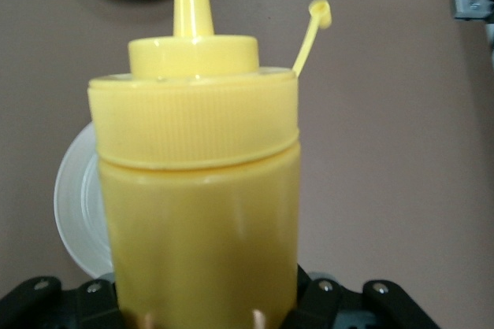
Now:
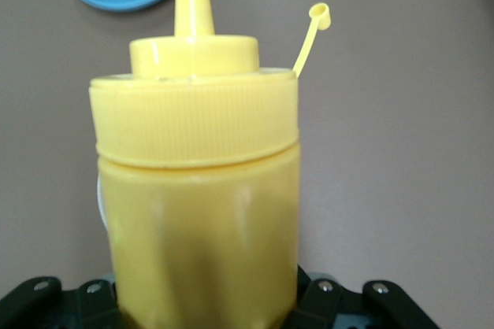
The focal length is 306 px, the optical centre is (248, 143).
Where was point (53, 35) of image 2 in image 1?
[37, 5]
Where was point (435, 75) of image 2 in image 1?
[423, 131]
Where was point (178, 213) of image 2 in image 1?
moved
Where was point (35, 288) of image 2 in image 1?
on the gripper
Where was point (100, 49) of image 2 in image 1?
[88, 32]
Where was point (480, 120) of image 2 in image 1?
[455, 182]
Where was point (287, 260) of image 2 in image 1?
on the gripper
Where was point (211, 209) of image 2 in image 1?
moved
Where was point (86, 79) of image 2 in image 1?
[66, 62]
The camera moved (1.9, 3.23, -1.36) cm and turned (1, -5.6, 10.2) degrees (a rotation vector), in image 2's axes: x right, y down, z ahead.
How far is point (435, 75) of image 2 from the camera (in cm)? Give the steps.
Same point in image 1: (423, 131)
Lens distortion: small
With the camera's turn undone = (423, 131) rotated by (-1, 5.6, -10.2) degrees = (460, 100)
Parallax in x = 460 - 435 = 25 px
Pixels from centre = 460 - 248 = 212 px
Depth = (focal length * move right - pixels from centre * move ahead) / parallax = (306 * 1.9 - 212 * (-1.36)) / 25 = (581.4 - (-288.32)) / 25 = 869.72 / 25 = 34.8 cm
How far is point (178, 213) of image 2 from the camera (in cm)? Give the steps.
Same point in image 1: it moved, so can't triangulate
Depth by eye: about 7.2 cm
